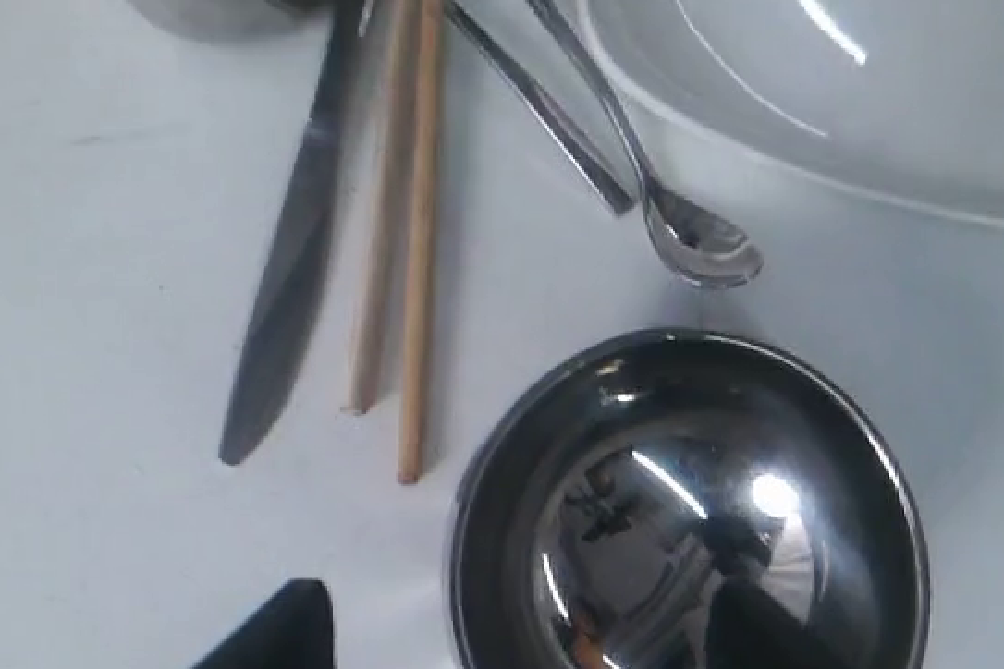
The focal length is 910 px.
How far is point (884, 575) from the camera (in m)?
0.229
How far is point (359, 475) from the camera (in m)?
0.261
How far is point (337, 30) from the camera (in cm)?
28.9
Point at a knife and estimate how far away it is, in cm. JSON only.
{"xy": [289, 287], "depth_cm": 26.8}
